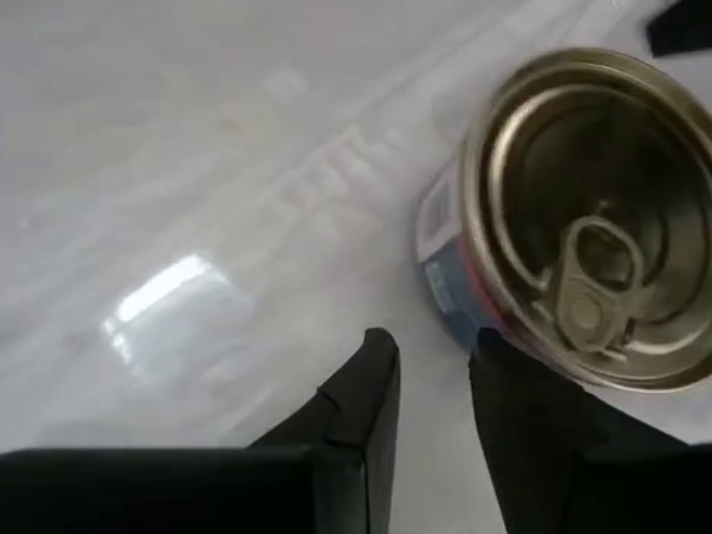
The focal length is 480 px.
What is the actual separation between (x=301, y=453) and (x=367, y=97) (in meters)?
0.13

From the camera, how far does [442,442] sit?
0.13m

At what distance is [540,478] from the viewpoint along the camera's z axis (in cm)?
6.6

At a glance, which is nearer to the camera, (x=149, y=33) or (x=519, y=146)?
(x=519, y=146)

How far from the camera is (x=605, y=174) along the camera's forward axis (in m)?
0.11

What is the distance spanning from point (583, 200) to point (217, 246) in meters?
0.09

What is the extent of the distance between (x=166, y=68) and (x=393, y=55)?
0.228 ft

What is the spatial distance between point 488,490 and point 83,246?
0.12 metres

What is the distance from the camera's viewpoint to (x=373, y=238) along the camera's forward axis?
0.460 ft

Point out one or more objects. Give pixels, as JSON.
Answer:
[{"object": "gold pull-ring salmon tin", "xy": [607, 282]}]

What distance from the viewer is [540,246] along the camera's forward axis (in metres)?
0.10

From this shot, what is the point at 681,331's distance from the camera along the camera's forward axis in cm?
10.4

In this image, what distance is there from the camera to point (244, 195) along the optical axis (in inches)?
5.30

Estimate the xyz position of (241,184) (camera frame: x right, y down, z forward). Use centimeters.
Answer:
(-3.1, -2.3, 13.5)

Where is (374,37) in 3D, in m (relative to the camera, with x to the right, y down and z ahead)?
(0.006, -0.075, 0.157)

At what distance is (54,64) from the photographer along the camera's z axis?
0.13 meters

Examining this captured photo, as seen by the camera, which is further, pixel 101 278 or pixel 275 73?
pixel 275 73

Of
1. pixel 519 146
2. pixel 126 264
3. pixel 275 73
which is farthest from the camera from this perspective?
pixel 275 73
